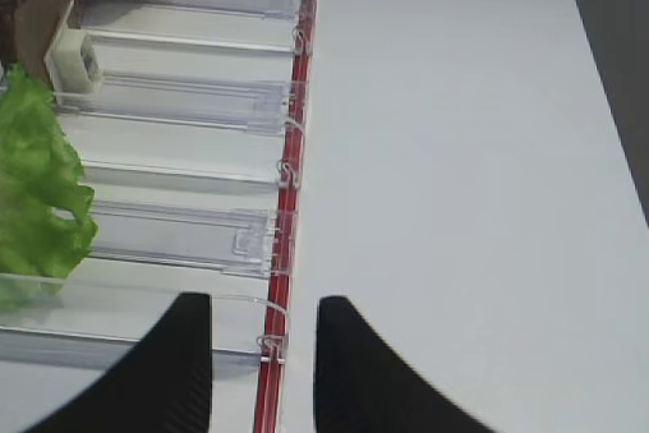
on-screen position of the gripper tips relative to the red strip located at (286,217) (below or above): below
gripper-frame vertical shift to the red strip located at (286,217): 2.7 inches down
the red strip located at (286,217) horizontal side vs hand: right
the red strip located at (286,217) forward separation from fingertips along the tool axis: 8.4 inches
